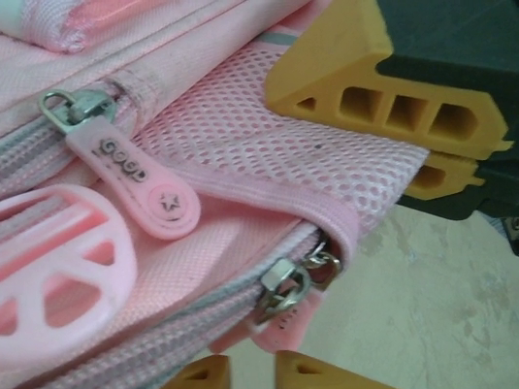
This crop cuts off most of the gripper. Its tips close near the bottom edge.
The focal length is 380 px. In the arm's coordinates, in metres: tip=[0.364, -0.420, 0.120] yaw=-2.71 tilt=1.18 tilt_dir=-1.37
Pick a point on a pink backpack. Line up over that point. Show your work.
Pink backpack: at (197, 266)
Spot straight below the gripper: (254, 373)
Error right in the image ≈ -0.027 m
Error up in the image ≈ 0.005 m
Image right, in the arm's axes = (cos(yaw), sin(yaw)) = (cos(-2.71), sin(-2.71)) = (-0.908, -0.418)
Image up, in the arm's axes = (-sin(yaw), cos(yaw)) = (0.418, -0.908)
Move = error right × image right + error up × image up = -0.027 × (-0.908, -0.418) + 0.005 × (0.418, -0.908) = (0.027, 0.007) m
New position = tip + move = (0.364, -0.420) + (0.027, 0.007) = (0.391, -0.413) m
Distance to move = √(0.027² + 0.007²) = 0.028 m
Already lined up (within 0.02 m)? 0.028 ≥ 0.02, so no
